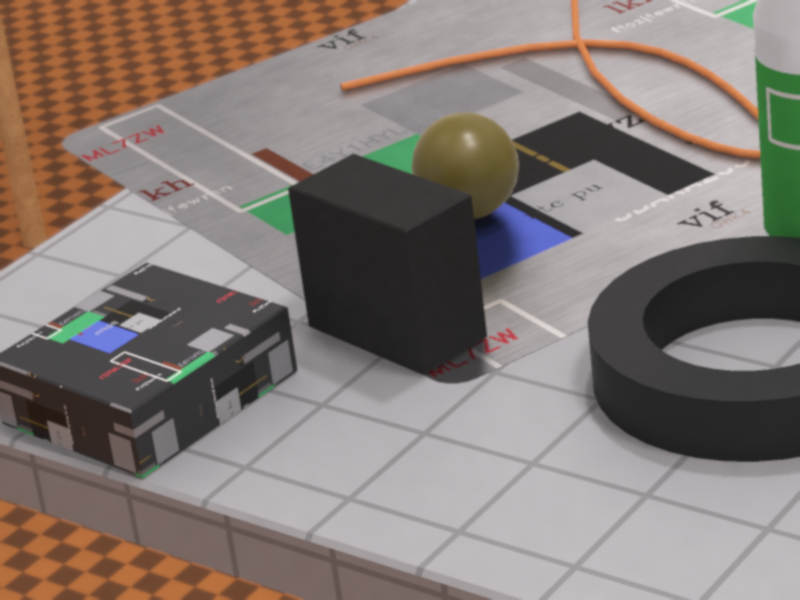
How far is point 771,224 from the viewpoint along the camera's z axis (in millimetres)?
967

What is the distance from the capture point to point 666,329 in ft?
3.071

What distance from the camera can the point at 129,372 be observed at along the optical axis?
91.0 centimetres

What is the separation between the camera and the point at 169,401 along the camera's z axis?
0.901 m

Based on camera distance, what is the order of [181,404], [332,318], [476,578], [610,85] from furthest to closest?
1. [610,85]
2. [332,318]
3. [181,404]
4. [476,578]

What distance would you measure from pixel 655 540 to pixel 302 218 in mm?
199

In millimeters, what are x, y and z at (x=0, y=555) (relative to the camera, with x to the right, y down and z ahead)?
(-376, 240, 2439)

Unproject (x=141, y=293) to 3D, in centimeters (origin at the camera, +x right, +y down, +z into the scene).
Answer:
(-9.6, -0.2, 96.0)

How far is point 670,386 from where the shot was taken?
0.869 metres

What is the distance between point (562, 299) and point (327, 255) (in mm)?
93

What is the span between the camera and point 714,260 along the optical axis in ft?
3.088

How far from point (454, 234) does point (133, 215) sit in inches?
7.92

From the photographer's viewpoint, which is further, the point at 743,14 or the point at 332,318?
the point at 743,14

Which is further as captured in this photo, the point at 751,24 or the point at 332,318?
the point at 751,24

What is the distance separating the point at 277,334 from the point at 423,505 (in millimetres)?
105

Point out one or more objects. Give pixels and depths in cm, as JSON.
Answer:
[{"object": "box", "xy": [145, 368], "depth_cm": 91.1}]

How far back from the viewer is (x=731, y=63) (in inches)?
45.04

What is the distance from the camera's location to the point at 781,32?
921mm
